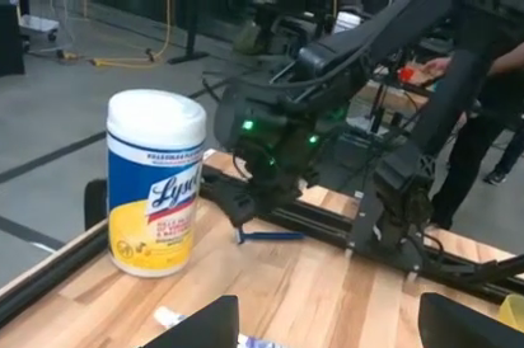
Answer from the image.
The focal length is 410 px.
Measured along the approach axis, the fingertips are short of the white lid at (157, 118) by 14 inches.
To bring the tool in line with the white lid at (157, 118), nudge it left.
